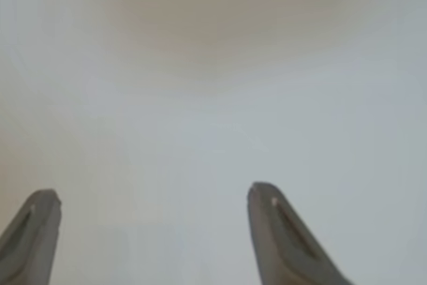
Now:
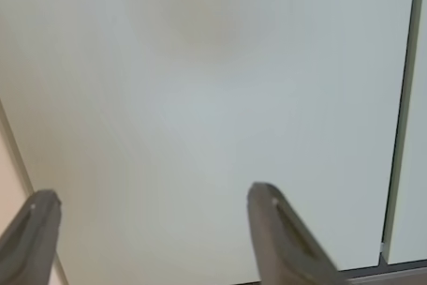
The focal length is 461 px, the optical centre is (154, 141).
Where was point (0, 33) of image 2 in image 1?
out of view
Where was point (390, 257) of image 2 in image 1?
out of view
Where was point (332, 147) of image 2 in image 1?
out of view
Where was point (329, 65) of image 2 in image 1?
out of view
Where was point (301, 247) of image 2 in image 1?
on the gripper
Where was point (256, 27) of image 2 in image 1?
out of view
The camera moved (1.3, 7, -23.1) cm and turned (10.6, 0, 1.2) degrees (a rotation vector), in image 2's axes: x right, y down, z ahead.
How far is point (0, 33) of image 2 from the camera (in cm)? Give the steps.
Match in image 1: out of view, so can't triangulate
Estimated depth ≈ 42.8 cm
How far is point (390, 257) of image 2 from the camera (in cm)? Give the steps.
Match in image 1: out of view, so can't triangulate
Estimated depth ≈ 59.9 cm
